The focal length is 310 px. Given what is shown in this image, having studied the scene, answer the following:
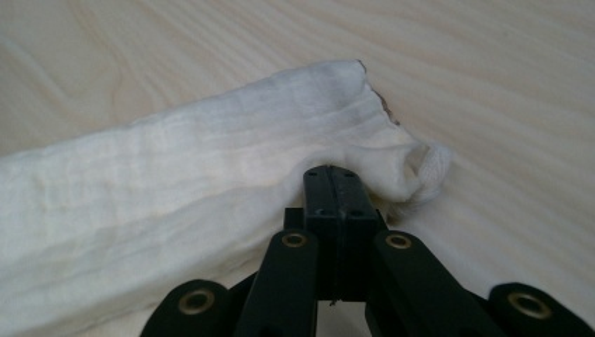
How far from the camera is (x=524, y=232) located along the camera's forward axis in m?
0.112

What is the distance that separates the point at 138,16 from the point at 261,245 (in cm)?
14.4

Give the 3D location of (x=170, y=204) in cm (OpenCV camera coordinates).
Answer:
(-4.6, 1.3, 11.0)

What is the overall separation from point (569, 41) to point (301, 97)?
0.132m

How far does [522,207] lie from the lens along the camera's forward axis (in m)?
0.116

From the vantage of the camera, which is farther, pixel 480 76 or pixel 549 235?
pixel 480 76

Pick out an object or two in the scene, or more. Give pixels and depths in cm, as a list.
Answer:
- cloth [174,190]: 11.4 cm

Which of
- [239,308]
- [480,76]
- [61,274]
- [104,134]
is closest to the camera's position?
[239,308]

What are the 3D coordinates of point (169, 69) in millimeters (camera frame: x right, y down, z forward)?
(-62, -48, 148)

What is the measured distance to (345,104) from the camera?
12.5 centimetres

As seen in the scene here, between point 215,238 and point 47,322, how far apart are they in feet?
0.177

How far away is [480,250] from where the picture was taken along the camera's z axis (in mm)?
110

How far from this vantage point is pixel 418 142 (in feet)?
0.365

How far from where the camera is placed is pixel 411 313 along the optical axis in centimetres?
5.4

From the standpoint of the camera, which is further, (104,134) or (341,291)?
(104,134)

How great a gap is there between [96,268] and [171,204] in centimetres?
3.0

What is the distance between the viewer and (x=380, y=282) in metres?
0.070

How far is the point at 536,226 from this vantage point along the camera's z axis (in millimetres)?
113
